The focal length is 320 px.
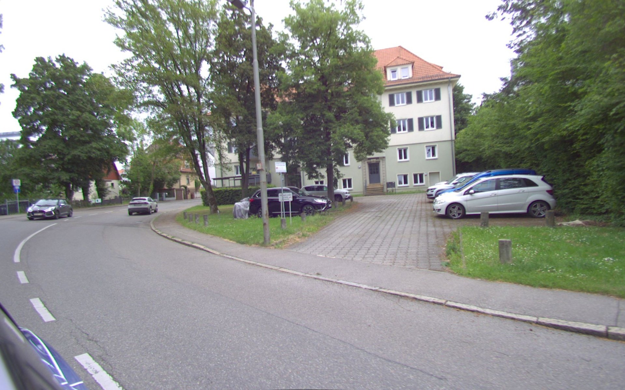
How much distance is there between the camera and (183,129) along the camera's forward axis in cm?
2208

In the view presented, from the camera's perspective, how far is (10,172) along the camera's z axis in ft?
122

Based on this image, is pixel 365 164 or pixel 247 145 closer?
pixel 247 145

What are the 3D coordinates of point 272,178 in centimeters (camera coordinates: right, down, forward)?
(-440, -191, 4055)

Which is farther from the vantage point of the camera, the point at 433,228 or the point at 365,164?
the point at 365,164

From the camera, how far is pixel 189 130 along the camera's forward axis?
861 inches

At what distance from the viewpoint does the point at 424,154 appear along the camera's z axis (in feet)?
113

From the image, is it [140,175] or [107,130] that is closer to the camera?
[107,130]

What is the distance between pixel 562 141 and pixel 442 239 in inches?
283

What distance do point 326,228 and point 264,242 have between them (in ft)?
12.7

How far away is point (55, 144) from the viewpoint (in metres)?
34.0

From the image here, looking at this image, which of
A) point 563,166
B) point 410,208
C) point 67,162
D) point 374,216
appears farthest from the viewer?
point 67,162

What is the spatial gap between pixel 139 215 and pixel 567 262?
2931 centimetres

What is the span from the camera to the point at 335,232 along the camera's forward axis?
1162cm

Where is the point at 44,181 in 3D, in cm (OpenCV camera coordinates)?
(-3054, -143, 3769)

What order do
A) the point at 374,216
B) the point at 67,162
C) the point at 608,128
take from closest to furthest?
1. the point at 608,128
2. the point at 374,216
3. the point at 67,162

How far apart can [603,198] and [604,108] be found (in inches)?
160

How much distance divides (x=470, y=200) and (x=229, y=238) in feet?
30.1

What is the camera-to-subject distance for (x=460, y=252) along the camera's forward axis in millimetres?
7266

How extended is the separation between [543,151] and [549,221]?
4.81m

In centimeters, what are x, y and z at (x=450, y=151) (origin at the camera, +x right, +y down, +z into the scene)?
(1486, -429, 3374)

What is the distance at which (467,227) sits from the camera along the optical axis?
9.45 metres

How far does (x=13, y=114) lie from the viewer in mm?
34470
